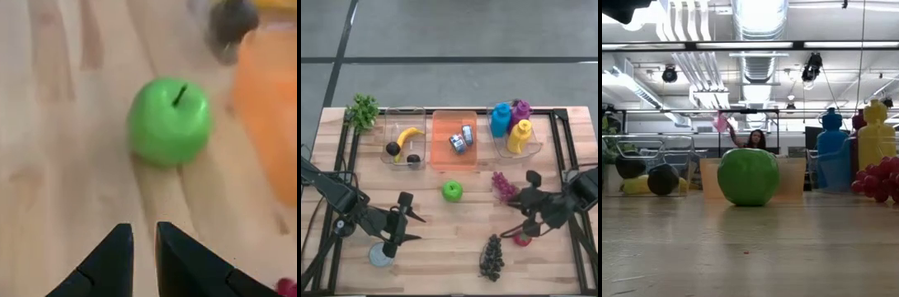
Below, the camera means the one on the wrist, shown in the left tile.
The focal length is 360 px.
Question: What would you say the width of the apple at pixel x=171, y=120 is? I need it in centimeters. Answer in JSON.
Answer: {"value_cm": 7.5}

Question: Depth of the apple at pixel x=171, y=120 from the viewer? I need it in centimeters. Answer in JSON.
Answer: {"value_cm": 31.0}

